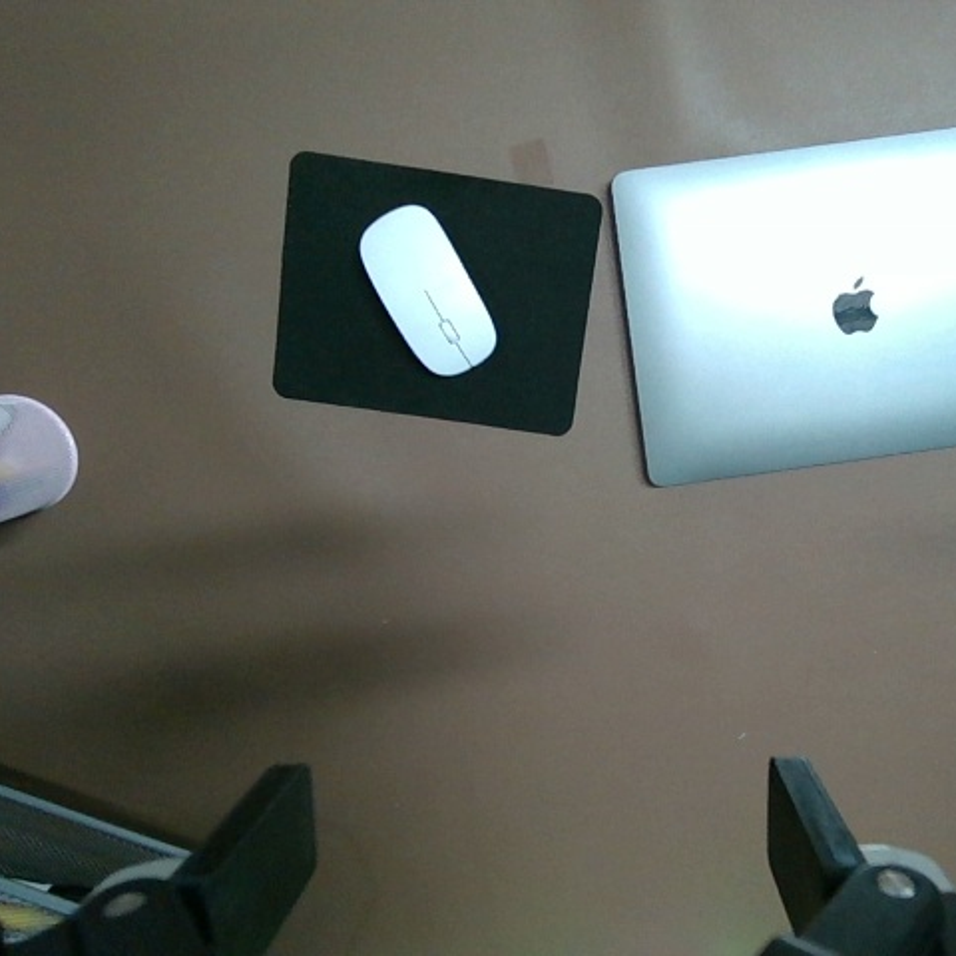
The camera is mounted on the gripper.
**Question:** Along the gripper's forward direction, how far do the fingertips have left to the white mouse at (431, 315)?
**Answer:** Around 13.7 inches

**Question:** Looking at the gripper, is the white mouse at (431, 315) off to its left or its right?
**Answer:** Left

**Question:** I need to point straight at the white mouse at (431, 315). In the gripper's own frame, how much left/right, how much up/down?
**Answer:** 3.7 inches to the left; 5.6 inches up

